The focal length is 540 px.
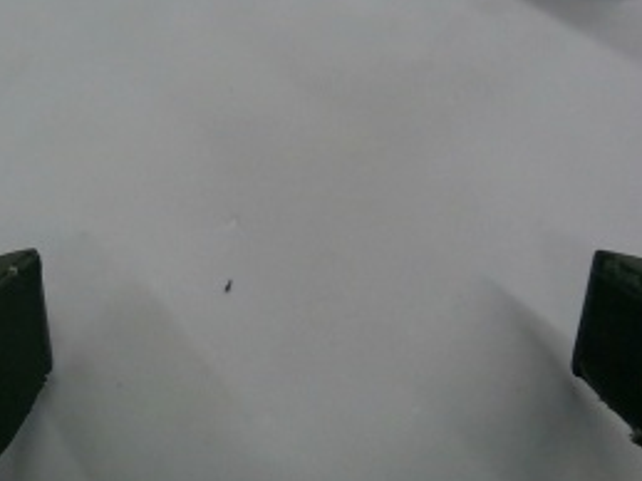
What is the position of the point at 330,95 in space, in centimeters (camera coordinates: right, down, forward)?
(0.2, -3.5, 13.1)

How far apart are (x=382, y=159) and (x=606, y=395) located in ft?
0.209

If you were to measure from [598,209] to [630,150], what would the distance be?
0.066ft

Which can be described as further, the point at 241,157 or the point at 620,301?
the point at 241,157

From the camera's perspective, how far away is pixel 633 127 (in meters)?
0.135

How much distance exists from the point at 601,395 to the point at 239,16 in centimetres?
11.8

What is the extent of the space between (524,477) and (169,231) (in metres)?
0.080

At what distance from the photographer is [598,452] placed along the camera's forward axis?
10.0 centimetres

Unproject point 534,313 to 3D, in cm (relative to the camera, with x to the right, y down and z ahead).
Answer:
(4.1, 1.4, 11.1)

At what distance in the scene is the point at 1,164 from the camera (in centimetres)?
11.3

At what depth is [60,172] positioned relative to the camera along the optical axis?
0.114m

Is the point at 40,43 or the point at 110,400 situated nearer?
the point at 110,400

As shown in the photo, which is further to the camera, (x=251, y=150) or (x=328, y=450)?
(x=251, y=150)

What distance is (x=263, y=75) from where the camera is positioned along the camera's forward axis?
0.132 metres

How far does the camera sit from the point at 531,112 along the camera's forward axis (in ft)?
0.440

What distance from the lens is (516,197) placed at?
123 mm

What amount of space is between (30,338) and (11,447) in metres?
0.029

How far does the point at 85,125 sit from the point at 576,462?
0.120 m

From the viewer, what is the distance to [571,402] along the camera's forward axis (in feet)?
0.340

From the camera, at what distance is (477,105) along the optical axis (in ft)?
0.438

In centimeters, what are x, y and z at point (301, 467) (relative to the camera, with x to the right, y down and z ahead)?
(-0.4, 3.9, 9.3)
